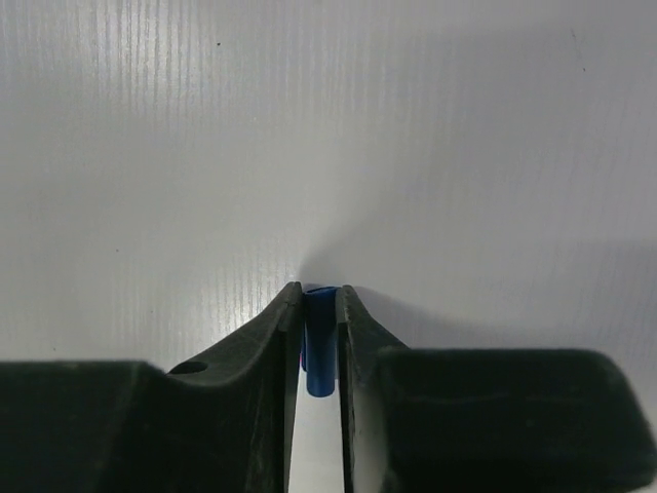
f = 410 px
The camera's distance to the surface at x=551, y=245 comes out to 13.8 cm.
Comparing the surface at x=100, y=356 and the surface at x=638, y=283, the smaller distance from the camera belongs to the surface at x=638, y=283.
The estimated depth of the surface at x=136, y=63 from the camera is 14.3 cm.
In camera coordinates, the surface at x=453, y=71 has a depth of 13.1 cm.
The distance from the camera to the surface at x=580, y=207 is 13.4 cm.
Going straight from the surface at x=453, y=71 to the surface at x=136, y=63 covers 11.1 cm.
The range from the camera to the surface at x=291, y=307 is 12.3 cm.
